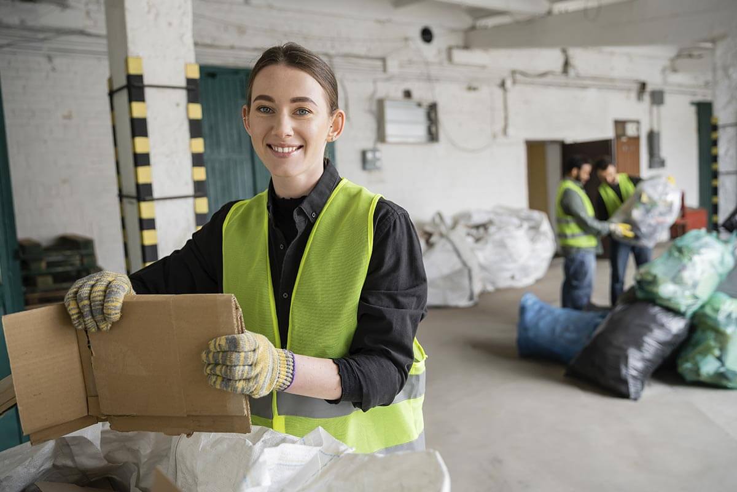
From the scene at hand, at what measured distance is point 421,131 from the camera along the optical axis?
7.96 metres

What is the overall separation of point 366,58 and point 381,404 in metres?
6.67

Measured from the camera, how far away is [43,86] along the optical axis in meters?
5.21

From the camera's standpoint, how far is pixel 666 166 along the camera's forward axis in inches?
430

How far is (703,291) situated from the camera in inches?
146

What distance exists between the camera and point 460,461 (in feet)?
9.87

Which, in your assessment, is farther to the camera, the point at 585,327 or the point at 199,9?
the point at 199,9

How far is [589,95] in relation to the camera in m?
9.73

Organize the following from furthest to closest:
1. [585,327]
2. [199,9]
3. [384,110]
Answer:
1. [384,110]
2. [199,9]
3. [585,327]

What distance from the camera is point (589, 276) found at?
541 centimetres

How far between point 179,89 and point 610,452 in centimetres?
304

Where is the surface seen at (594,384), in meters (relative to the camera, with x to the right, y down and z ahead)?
(1.49, 0.91, 3.96)

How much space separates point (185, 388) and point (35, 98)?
16.4 ft

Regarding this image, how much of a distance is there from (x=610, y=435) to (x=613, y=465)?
0.32 meters

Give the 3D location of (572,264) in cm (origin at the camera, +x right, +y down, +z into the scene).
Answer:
(184, 16, 543)

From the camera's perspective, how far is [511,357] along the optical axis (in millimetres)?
4680

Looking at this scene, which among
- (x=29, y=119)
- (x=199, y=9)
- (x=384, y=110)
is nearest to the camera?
(x=29, y=119)

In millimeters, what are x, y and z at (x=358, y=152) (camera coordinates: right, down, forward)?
(-117, -1147, 7422)

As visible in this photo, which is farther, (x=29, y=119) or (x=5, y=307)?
(x=29, y=119)

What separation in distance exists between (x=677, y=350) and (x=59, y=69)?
5.39 meters

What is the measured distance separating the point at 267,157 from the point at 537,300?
3.65 m

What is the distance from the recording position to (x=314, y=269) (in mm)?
1357

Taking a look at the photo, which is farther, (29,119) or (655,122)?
(655,122)
